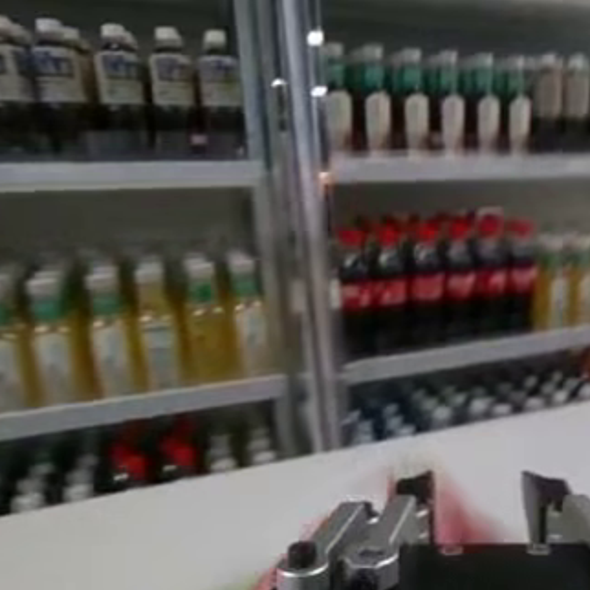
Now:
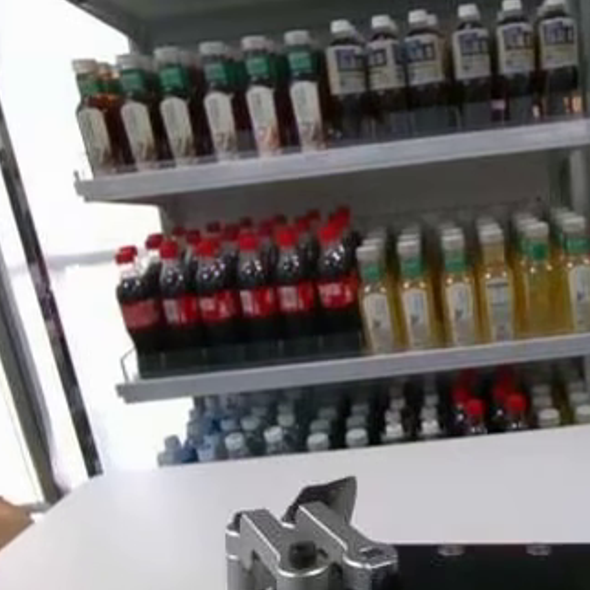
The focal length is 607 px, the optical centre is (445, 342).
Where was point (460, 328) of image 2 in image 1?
[113, 378]
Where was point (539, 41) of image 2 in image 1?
[199, 76]
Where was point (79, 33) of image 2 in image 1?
out of view
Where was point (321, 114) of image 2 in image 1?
out of view
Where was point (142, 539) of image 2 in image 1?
out of view
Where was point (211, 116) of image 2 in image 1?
out of view
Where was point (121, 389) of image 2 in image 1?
out of view
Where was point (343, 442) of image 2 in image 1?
out of view
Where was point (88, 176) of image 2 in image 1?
out of view
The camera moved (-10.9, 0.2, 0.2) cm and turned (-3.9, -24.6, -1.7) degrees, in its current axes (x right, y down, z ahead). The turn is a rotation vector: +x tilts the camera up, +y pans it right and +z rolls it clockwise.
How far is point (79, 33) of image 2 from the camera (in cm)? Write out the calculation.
Same point in image 1: out of view, so can't triangulate
Depth by eye ≈ 149.5 cm
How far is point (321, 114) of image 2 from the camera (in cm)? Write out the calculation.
Same point in image 1: out of view, so can't triangulate
Depth by eye ≈ 102.5 cm
